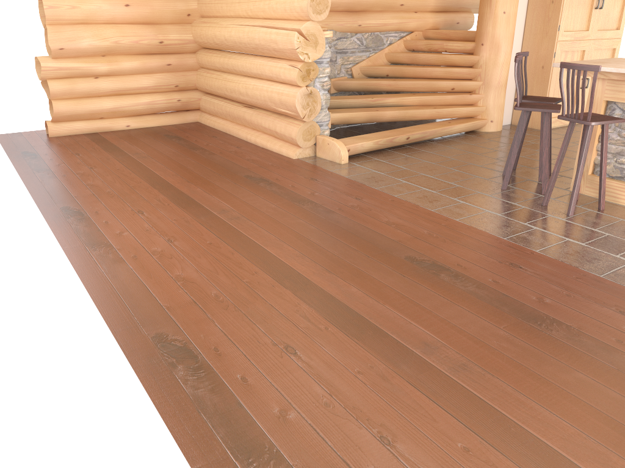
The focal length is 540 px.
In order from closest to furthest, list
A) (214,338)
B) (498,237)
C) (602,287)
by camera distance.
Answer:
(214,338), (602,287), (498,237)

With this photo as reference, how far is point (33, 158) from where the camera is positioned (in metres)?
6.88

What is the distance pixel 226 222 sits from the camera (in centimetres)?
477

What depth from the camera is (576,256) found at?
4119 millimetres

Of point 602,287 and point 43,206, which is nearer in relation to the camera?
point 602,287

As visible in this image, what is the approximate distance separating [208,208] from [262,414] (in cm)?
294

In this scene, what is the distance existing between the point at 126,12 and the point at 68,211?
4.34 metres

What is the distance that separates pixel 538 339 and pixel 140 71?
24.1 feet

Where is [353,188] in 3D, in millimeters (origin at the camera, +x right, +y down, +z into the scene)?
(427, -478, 5694)

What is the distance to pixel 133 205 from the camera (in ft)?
17.1

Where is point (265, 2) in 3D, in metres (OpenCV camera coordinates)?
(-0.59, -2.95, 6.87)

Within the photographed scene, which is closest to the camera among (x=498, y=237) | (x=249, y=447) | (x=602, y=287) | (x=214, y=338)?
(x=249, y=447)

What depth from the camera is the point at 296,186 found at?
5753 mm

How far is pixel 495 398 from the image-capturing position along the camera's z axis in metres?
2.60

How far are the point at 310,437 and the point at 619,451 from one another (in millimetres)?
1311

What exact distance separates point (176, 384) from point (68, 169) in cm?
454

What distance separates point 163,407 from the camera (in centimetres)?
254

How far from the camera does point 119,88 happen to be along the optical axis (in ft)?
27.3

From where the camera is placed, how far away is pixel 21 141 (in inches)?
306

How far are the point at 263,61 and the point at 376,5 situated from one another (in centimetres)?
227

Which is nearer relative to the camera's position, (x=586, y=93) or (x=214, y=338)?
(x=214, y=338)

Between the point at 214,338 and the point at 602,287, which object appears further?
the point at 602,287

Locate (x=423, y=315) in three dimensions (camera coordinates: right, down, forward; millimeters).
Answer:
(677, 502, 3308)
